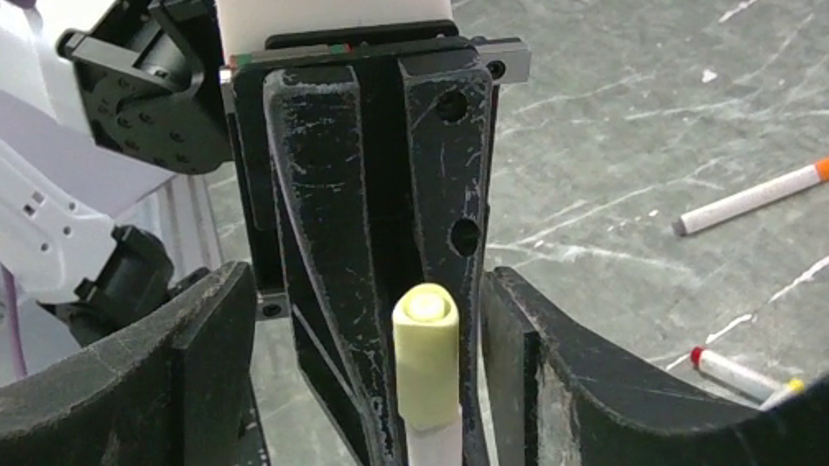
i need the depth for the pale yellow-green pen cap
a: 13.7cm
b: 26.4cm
a
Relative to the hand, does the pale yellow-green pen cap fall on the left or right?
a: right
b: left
a
